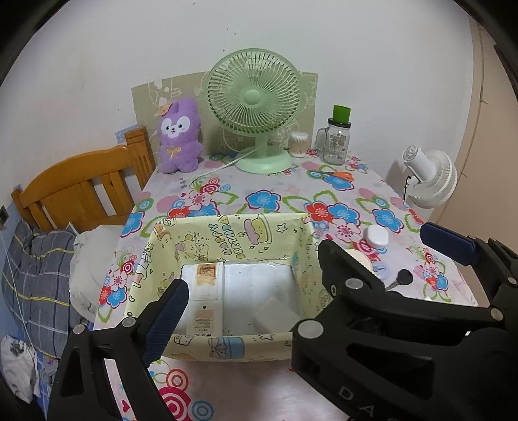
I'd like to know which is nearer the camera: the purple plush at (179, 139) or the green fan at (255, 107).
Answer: the green fan
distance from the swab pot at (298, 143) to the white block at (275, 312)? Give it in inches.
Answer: about 20.6in
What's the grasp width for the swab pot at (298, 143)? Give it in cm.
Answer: about 6.6cm
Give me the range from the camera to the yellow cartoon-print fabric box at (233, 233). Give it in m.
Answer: about 0.252m
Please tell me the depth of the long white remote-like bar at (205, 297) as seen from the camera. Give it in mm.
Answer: about 233mm
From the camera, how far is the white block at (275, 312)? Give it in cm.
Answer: about 21.6cm
